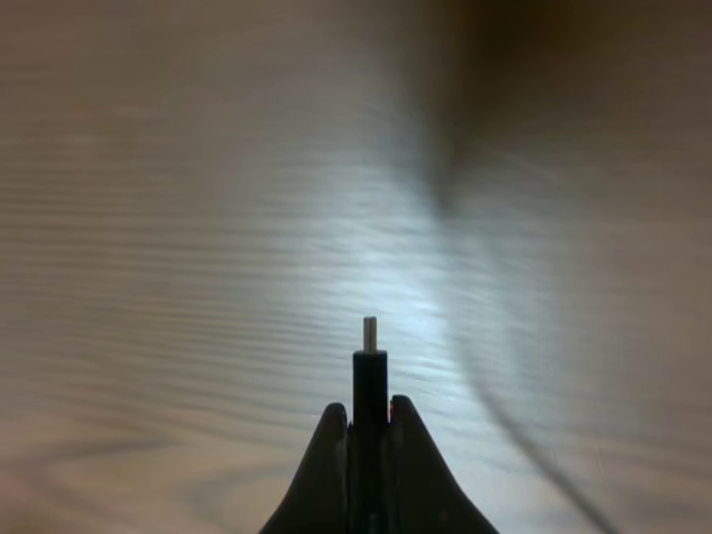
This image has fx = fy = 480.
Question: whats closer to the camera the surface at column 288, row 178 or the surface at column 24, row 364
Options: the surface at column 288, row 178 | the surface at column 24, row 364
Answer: the surface at column 288, row 178

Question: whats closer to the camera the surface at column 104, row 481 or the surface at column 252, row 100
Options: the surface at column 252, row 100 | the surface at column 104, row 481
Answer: the surface at column 252, row 100

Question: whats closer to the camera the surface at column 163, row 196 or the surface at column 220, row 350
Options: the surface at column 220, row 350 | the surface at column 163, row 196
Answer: the surface at column 163, row 196

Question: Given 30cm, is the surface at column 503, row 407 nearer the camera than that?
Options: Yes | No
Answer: Yes

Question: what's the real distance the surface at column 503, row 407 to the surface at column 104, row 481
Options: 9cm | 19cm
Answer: 19cm

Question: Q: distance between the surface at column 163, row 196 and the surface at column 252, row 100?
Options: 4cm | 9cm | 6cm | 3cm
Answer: 4cm

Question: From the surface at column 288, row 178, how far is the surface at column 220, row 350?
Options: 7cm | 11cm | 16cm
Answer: 7cm

